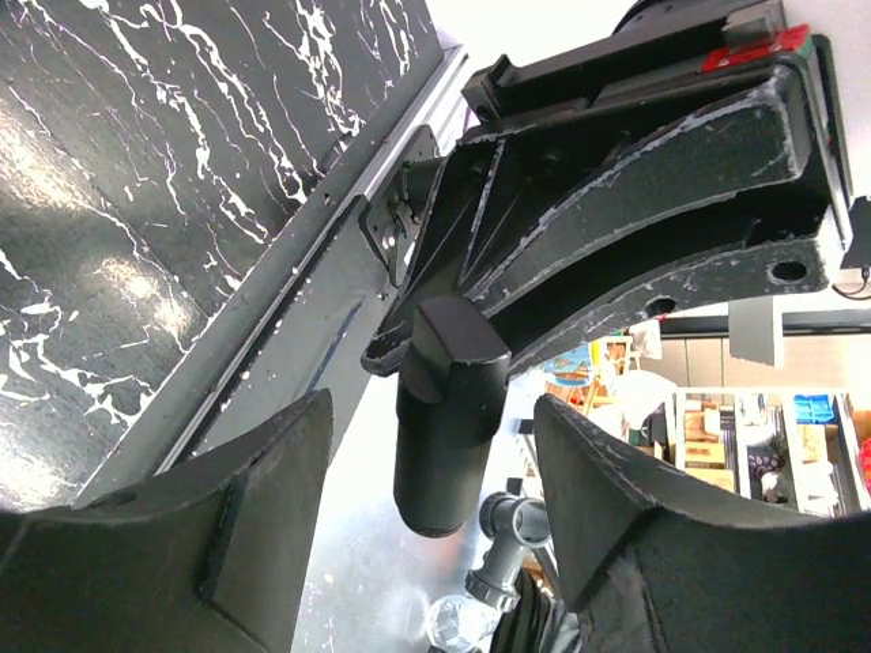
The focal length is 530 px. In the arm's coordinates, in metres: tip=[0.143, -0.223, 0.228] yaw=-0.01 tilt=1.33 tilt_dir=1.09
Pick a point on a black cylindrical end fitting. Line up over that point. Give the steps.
Black cylindrical end fitting: pixel (457, 359)
Going straight down, the gripper lands at: (23, 405)
Offset right in the image ≈ -0.039 m, ignoring height (the point only appears right of the landing spot because of the viewpoint)
Offset up in the image ≈ 0.006 m
Image right, in the arm's axes = (cos(yaw), sin(yaw)) = (cos(-0.01), sin(-0.01)) = (1.000, -0.010)
Image up, in the arm's axes = (-sin(yaw), cos(yaw)) = (0.010, 1.000)
Move = offset right × image right + offset up × image up = -0.039 × (1.000, -0.010) + 0.006 × (0.010, 1.000) = (-0.039, 0.006) m
New position = tip + move = (0.143, -0.223) + (-0.039, 0.006) = (0.104, -0.217) m
Length of the move = √((-0.039)² + 0.006²) = 0.039 m
Lined up to begin with (within 0.02 m)? 0.039 ≥ 0.02, so no
